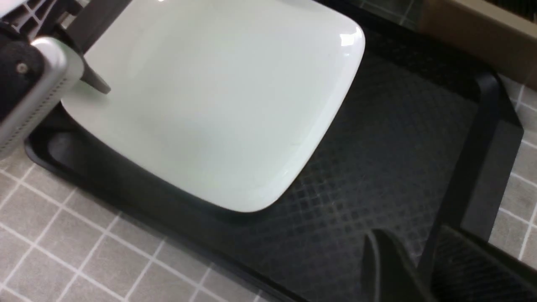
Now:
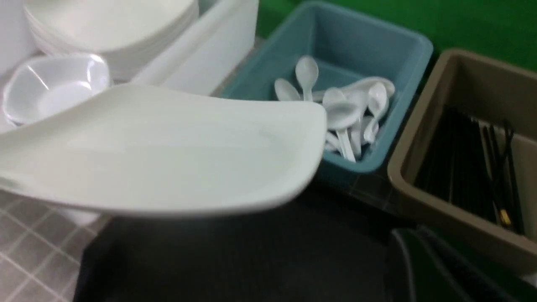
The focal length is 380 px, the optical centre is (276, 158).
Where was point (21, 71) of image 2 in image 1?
out of view
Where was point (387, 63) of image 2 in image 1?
out of view
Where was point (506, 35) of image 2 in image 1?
out of view
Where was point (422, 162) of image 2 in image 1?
out of view
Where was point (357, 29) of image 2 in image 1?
out of view
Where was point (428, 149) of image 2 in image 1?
out of view
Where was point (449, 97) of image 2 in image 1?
out of view
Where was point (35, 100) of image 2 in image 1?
out of view
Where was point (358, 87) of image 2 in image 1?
out of view
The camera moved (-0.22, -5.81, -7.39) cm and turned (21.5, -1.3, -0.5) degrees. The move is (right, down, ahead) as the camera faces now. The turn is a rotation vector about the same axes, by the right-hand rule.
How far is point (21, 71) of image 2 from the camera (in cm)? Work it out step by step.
Match in image 1: out of view, so can't triangulate
Depth by eye ≈ 50.6 cm
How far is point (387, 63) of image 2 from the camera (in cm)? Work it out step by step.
Match in image 1: out of view, so can't triangulate
Depth by eye ≈ 65.2 cm
